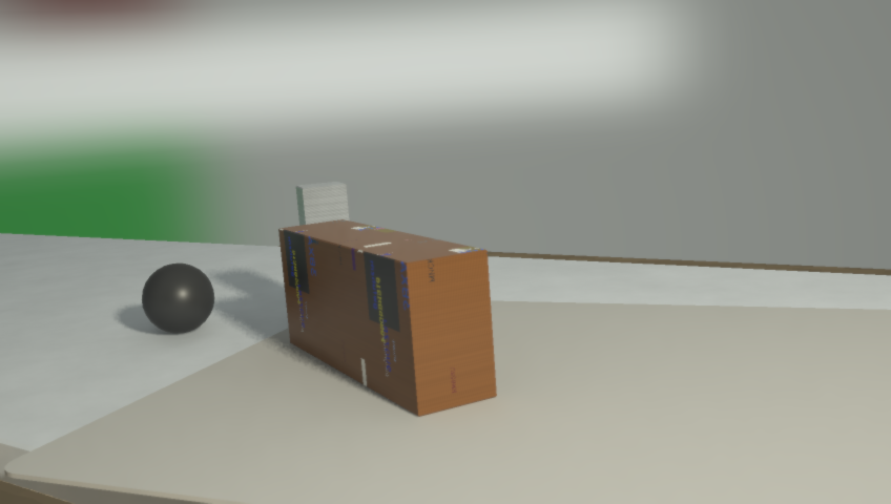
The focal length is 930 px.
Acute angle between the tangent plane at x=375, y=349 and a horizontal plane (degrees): 90
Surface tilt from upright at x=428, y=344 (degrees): 0
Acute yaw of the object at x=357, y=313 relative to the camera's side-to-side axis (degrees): 61
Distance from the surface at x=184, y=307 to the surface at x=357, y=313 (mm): 222
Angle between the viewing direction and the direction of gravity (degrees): 80
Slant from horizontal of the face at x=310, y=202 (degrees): 90
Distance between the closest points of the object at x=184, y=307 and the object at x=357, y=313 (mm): 94
